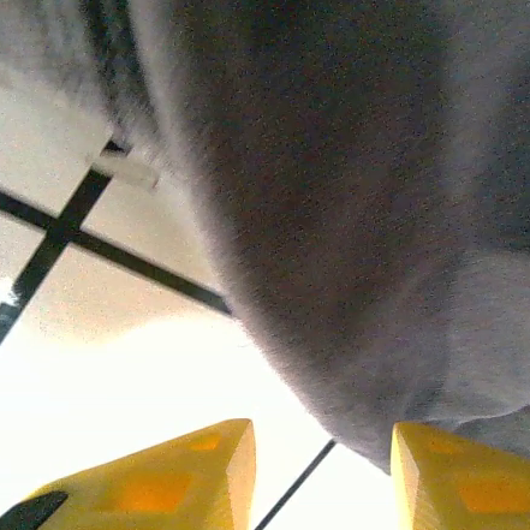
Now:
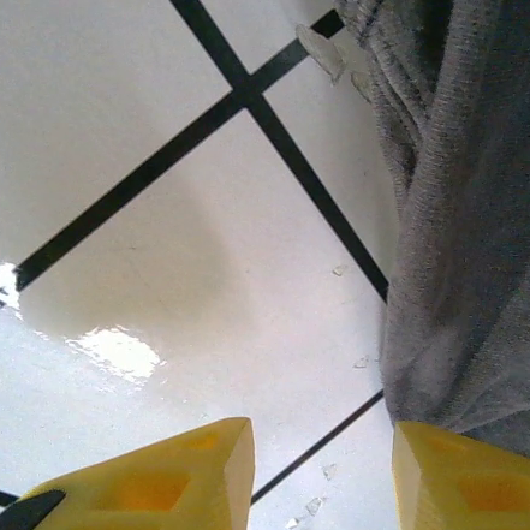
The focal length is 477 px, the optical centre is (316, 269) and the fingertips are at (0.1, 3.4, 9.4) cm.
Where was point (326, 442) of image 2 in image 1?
[299, 484]
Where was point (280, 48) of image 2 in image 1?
[76, 185]
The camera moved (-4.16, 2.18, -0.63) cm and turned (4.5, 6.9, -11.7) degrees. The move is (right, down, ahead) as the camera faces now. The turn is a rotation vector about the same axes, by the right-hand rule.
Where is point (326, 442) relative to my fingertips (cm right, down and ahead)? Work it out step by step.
Match in image 1: (299, 484)
Lens distortion: small
Corrected for the turn = (299, 484) rotated by (-4.5, -6.9, 11.7) degrees = (189, 520)
Shift in x = 189 - 326 = -137 px
Pixels from centre = 189 - 316 = -127 px
Depth = (focal length · move right - pixels from centre · move ahead) / shift = (477 · (-4.16) - (-127) · (-0.63)) / (-137) = (-1984.32 - 80.01) / (-137) = -2064.33 / (-137) = 15.1 cm
Right of the camera = (x - centre x) · depth / focal length = (326 - 316) · 15.1 / 477 = 0.3 cm
Down from the camera = (y - centre y) · depth / focal length = (442 - 269) · 15.1 / 477 = 5.5 cm
From the fingertips = (right, down, depth) - fingertips = (0.3, 5.5, 15.1) - (0.1, 3.4, 9.4) = (0.2, 2.1, 5.7) cm
Between the fingers? no
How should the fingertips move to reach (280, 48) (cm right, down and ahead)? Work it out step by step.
Match in image 1: (76, 185)
Lens distortion: small
Corrected for the turn = (76, 185) rotated by (-4.5, -6.9, 11.7) degrees = (24, 163)
Shift in x = 24 - 280 = -256 px
Pixels from centre = 24 - 316 = -292 px
Depth = (focal length · move right - pixels from centre · move ahead) / shift = (477 · (-4.16) - (-292) · (-0.63)) / (-256) = (-1984.32 - 183.96) / (-256) = -2168.28 / (-256) = 8.5 cm
Right of the camera = (x - centre x) · depth / focal length = (280 - 316) · 8.5 / 477 = -0.6 cm
Down from the camera = (y - centre y) · depth / focal length = (48 - 269) · 8.5 / 477 = -3.9 cm
From the fingertips = (right, down, depth) - fingertips = (-0.6, -3.9, 8.5) - (0.1, 3.4, 9.4) = (-0.7, -7.3, -0.9) cm
Between the fingers? no
